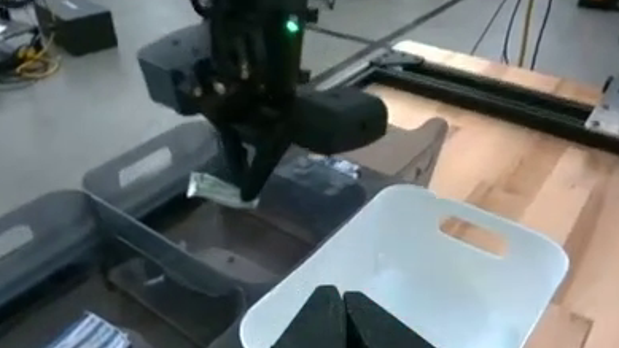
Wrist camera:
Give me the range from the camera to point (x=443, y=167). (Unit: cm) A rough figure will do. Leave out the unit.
57
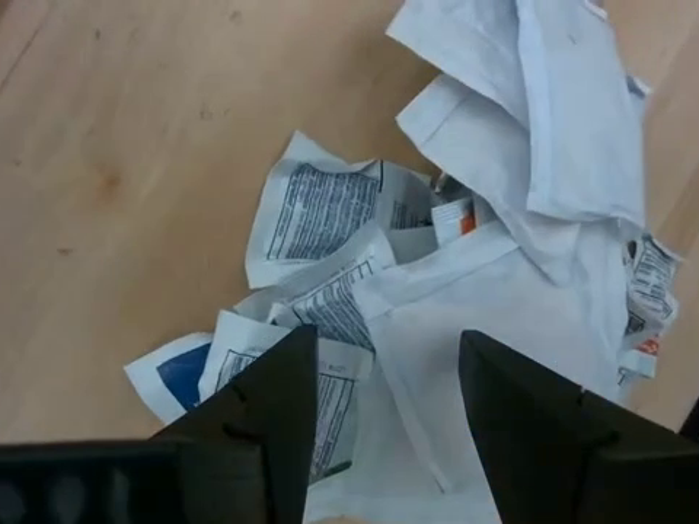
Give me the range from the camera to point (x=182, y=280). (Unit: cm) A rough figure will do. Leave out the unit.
13
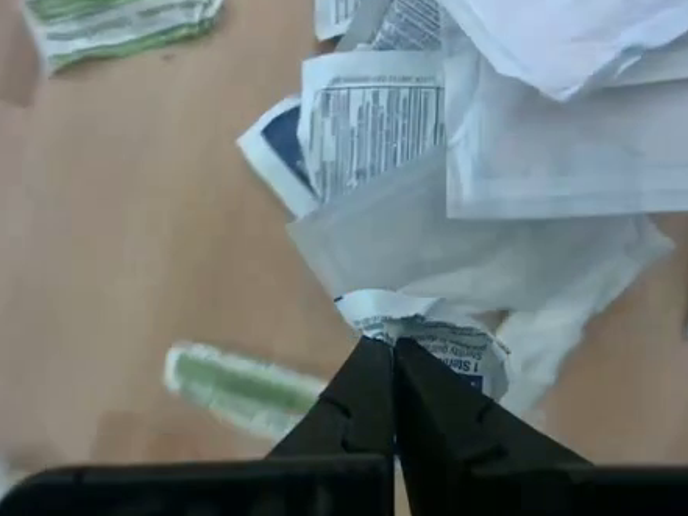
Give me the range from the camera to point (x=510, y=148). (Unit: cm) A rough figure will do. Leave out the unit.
11
